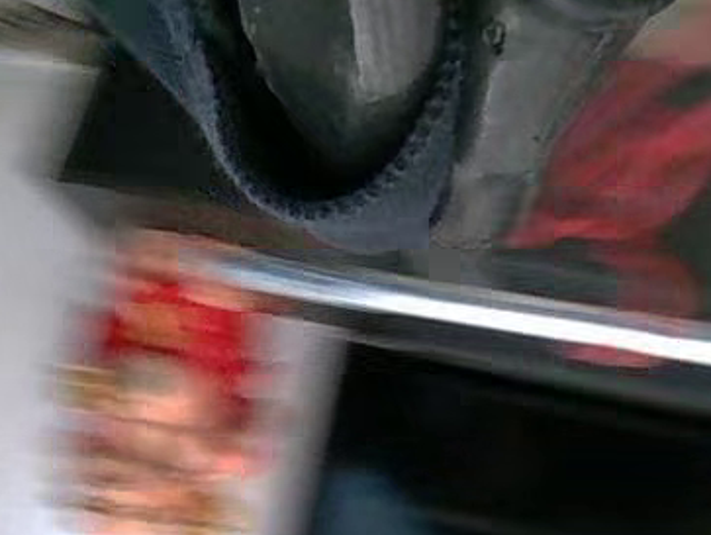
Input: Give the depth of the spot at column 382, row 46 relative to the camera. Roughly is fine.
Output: 6cm
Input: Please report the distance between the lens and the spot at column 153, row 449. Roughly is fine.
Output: 98cm
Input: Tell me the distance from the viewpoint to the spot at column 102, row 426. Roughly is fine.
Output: 101cm
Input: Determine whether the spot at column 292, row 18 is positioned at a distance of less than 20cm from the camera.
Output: yes
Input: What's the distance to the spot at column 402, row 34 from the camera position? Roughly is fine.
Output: 6cm
